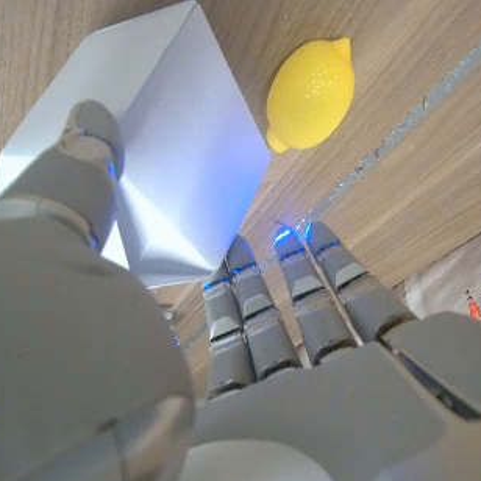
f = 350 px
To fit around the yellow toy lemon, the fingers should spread 6 centimeters.
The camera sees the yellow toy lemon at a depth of 25 centimeters.
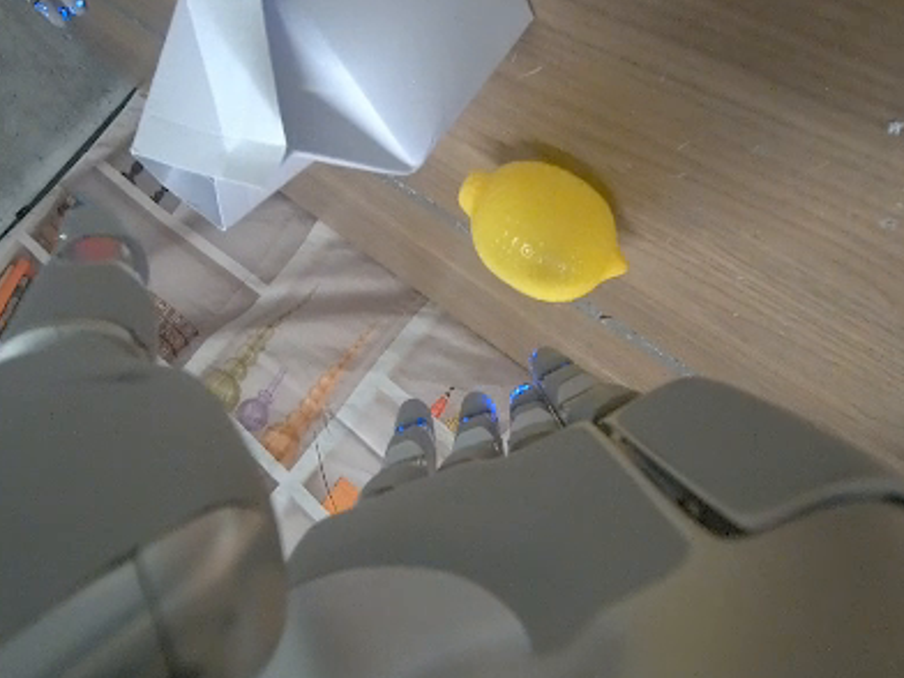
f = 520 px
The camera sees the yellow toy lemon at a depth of 24 centimeters.
